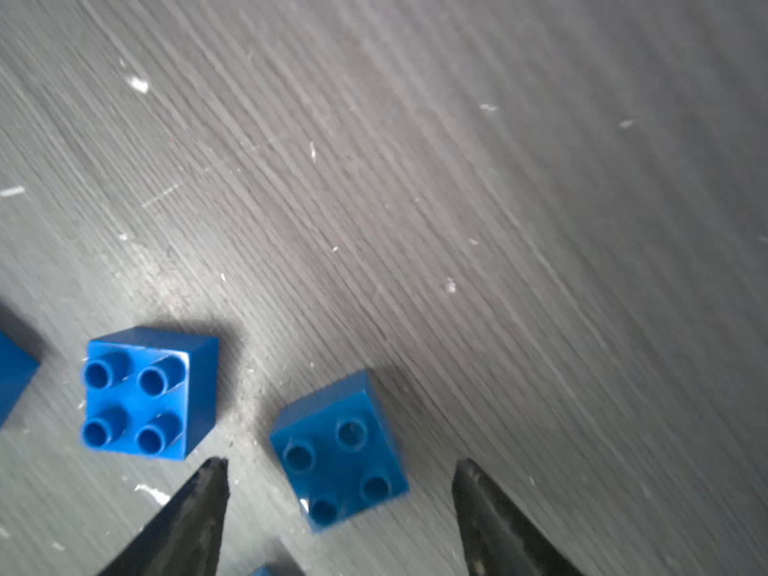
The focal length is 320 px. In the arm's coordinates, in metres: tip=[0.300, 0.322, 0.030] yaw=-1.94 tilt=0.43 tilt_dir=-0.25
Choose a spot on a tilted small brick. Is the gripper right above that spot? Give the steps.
Tilted small brick: pixel (341, 450)
Spot straight below the gripper: (358, 473)
Error right in the image ≈ -0.004 m
Error up in the image ≈ 0.009 m
Image right, in the arm's axes = (cos(yaw), sin(yaw)) = (cos(-1.94), sin(-1.94)) = (-0.361, -0.933)
Image up, in the arm's axes = (-sin(yaw), cos(yaw)) = (0.933, -0.361)
Move = error right · image right + error up · image up = -0.004 · (-0.361, -0.933) + 0.009 · (0.933, -0.361) = (0.010, 0.000) m
New position = tip + move = (0.300, 0.322) + (0.010, 0.000) = (0.310, 0.322) m
Length of the move = √(0.010² + 0.000²) = 0.010 m
Lined up (within 0.02 m)? 0.010 < 0.02, so yes
